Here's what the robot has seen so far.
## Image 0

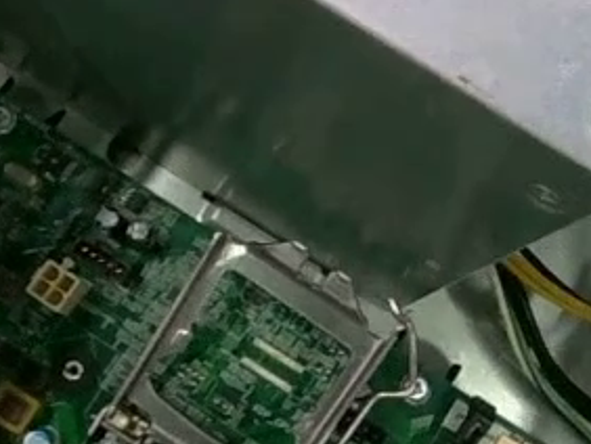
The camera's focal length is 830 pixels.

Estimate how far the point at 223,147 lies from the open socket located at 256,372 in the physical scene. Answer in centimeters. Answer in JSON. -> {"estimate_cm": 7.2}
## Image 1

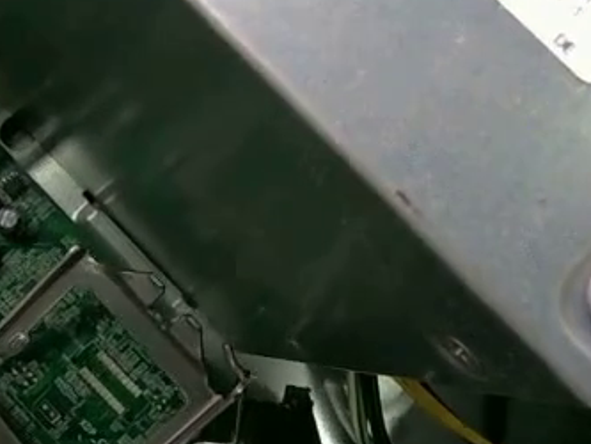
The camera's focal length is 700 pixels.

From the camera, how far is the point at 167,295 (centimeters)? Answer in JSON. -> {"estimate_cm": 19.1}
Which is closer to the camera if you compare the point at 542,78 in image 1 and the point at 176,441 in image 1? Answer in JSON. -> {"estimate": "point at 542,78 in image 1"}
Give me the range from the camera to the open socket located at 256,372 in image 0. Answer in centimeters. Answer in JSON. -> {"estimate_cm": 21.9}
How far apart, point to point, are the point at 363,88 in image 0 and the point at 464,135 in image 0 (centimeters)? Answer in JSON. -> {"estimate_cm": 1.4}
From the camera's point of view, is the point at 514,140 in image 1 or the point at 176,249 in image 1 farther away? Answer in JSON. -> {"estimate": "point at 176,249 in image 1"}
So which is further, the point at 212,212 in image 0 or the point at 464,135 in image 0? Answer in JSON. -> {"estimate": "point at 212,212 in image 0"}
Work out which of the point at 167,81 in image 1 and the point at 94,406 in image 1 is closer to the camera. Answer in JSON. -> {"estimate": "point at 167,81 in image 1"}
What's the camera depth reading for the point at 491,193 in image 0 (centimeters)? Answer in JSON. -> {"estimate_cm": 10.6}
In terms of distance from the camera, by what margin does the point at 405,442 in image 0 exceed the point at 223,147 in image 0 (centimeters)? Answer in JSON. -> {"estimate_cm": 4.4}
